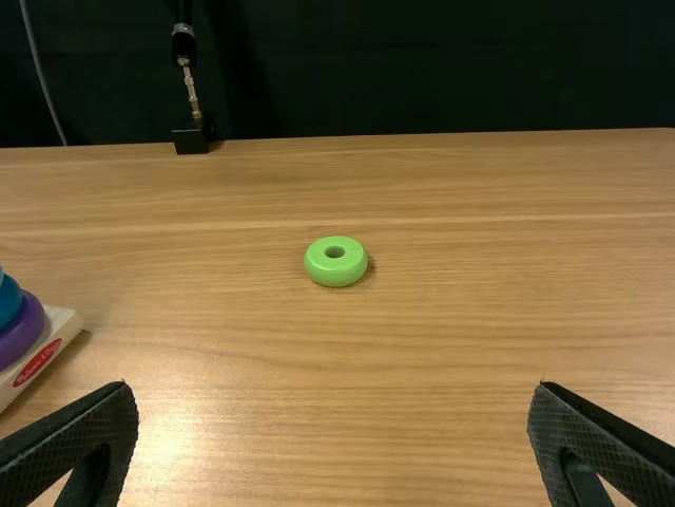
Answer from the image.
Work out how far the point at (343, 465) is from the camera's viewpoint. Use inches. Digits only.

8.8

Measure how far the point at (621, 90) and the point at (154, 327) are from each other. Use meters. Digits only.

0.754

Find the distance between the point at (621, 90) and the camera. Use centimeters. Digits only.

64.4

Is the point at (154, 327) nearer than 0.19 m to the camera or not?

no

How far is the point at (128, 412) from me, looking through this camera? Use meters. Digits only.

0.093

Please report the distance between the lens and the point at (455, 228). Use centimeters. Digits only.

39.9

